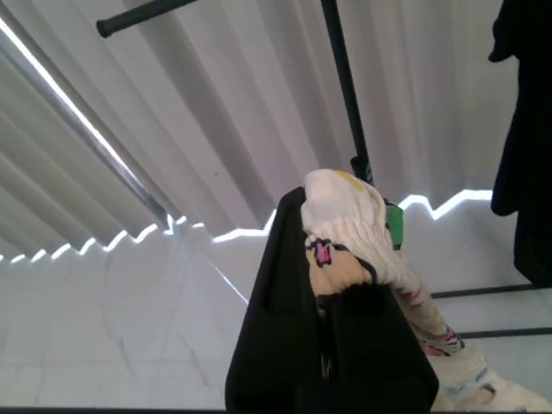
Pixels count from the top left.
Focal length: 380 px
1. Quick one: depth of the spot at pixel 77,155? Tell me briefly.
1.49 m or so.
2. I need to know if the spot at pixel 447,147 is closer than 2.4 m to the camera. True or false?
True.
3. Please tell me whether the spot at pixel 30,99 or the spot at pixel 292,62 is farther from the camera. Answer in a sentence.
The more distant is the spot at pixel 30,99.
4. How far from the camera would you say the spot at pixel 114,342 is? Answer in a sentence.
I'd estimate 1.48 m.
